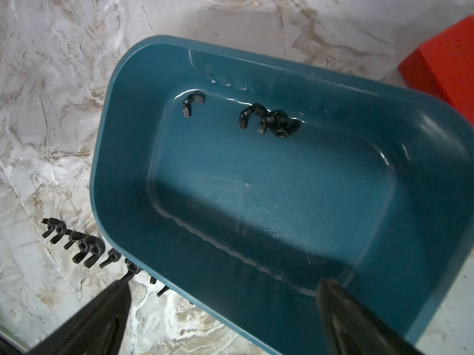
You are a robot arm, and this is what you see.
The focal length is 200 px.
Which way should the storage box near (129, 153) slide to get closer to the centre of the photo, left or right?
right
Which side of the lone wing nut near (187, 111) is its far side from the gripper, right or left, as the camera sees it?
left
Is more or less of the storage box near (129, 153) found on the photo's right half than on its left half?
less
